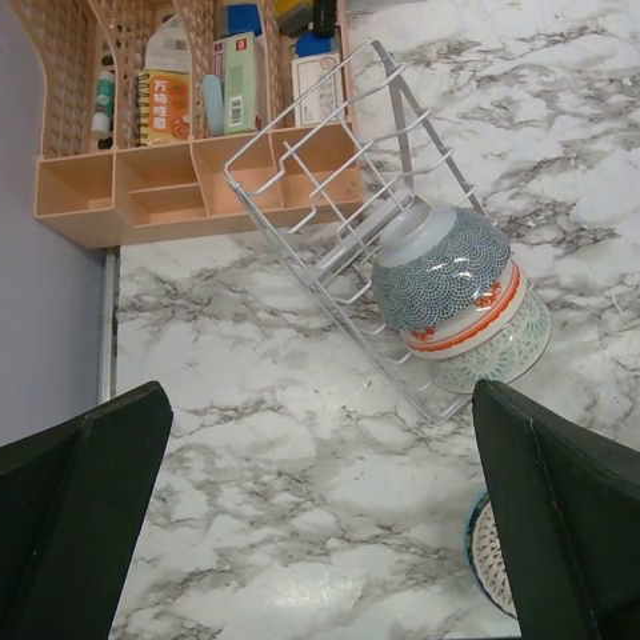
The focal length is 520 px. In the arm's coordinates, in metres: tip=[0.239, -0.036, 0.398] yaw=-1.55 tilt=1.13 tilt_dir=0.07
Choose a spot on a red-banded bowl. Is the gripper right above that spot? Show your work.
Red-banded bowl: pixel (476, 326)
Going straight down, the gripper lands at: (377, 443)
Gap right in the picture ≈ 0.082 m
Gap up in the picture ≈ 0.077 m
Picture right, in the arm's axes = (cos(yaw), sin(yaw)) = (cos(-1.55), sin(-1.55)) = (0.021, -1.000)
Picture up, in the arm's axes = (-sin(yaw), cos(yaw)) = (1.000, 0.021)
Move = gap right × picture right + gap up × picture up = 0.082 × (0.021, -1.000) + 0.077 × (1.000, 0.021) = (0.079, -0.080) m
Goal = tip + move = (0.239, -0.036) + (0.079, -0.080) = (0.318, -0.116) m
Length of the move = √(0.079² + (-0.080)²) = 0.112 m
Lined up (within 0.02 m)? 0.112 ≥ 0.02, so no
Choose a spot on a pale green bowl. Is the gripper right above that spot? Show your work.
Pale green bowl: pixel (515, 354)
Going straight down, the gripper lands at: (377, 443)
Gap right in the picture ≈ 0.113 m
Gap up in the picture ≈ 0.060 m
Picture right, in the arm's axes = (cos(yaw), sin(yaw)) = (cos(-1.55), sin(-1.55)) = (0.021, -1.000)
Picture up, in the arm's axes = (-sin(yaw), cos(yaw)) = (1.000, 0.021)
Move = gap right × picture right + gap up × picture up = 0.113 × (0.021, -1.000) + 0.060 × (1.000, 0.021) = (0.062, -0.112) m
Goal = tip + move = (0.239, -0.036) + (0.062, -0.112) = (0.301, -0.148) m
Length of the move = √(0.062² + (-0.112)²) = 0.128 m
Lined up (within 0.02 m)? 0.128 ≥ 0.02, so no
